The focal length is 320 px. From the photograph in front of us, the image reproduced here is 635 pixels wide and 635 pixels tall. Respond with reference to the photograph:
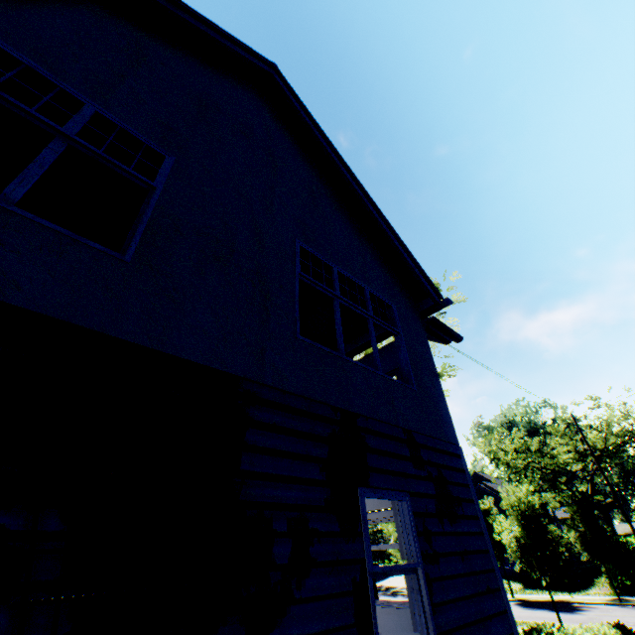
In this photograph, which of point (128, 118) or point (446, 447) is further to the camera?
point (446, 447)

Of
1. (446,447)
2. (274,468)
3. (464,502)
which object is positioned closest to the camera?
(274,468)

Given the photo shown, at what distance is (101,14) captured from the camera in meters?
4.76

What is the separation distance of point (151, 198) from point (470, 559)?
21.3 ft

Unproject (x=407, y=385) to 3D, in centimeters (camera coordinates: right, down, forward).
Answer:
(163, 123, 575)

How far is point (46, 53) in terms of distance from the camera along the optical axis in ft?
12.0

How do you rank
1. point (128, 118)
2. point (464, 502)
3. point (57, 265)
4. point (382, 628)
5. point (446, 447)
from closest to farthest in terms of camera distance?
point (57, 265) < point (128, 118) < point (464, 502) < point (446, 447) < point (382, 628)

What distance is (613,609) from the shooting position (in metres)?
19.4

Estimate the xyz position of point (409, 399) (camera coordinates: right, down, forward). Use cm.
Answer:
(161, 144, 559)

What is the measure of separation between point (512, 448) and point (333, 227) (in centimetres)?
3377

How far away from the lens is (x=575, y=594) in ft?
83.0

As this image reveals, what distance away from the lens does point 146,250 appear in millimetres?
3312

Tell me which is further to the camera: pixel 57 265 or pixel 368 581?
pixel 368 581

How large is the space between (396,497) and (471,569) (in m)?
1.74

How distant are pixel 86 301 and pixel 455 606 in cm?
537

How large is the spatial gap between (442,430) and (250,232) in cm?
484

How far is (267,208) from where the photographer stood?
17.6 feet

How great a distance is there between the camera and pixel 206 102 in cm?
567

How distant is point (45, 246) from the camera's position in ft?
8.68

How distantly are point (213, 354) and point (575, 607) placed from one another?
3100 cm

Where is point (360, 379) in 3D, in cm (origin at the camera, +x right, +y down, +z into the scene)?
(66, 95, 486)

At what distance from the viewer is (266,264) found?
15.1 ft

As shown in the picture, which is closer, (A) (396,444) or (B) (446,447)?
(A) (396,444)
